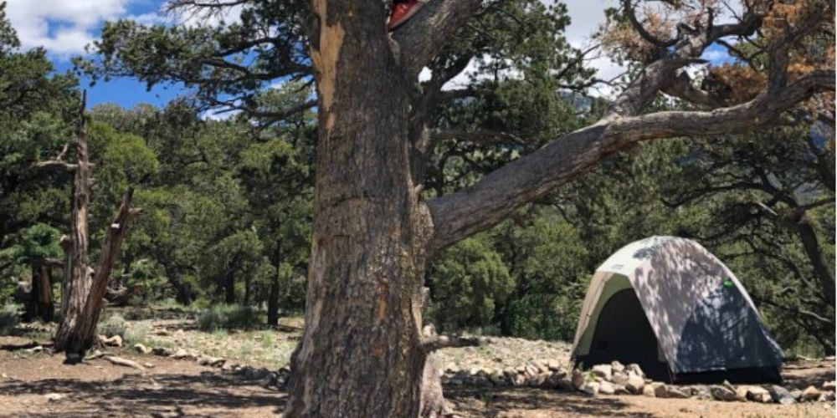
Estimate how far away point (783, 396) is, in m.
9.406
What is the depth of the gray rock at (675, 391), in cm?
964.1
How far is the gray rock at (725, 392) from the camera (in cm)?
952.3
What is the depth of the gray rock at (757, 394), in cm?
939.8
